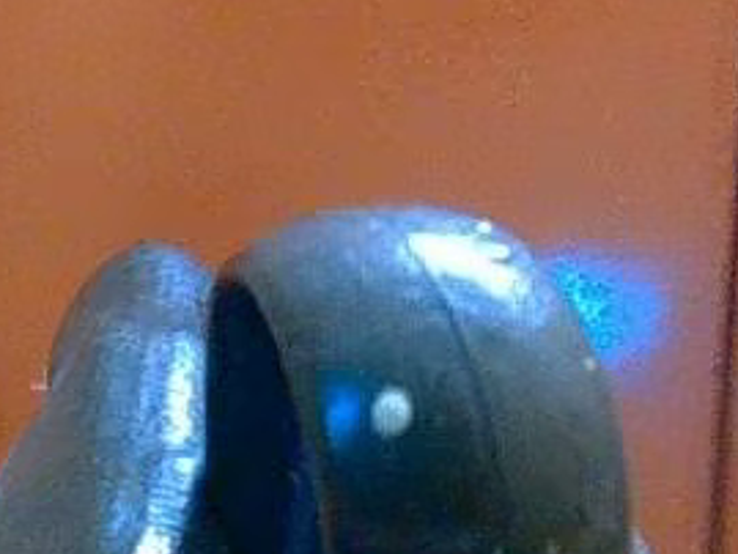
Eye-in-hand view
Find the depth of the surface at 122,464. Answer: Approx. 0.062 m.
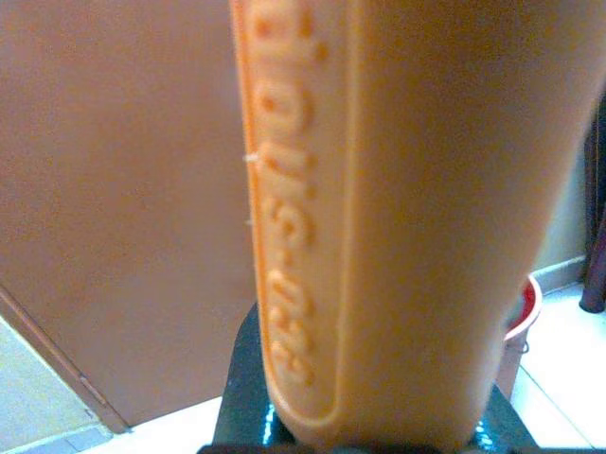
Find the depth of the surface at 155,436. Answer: Approx. 0.972 m.
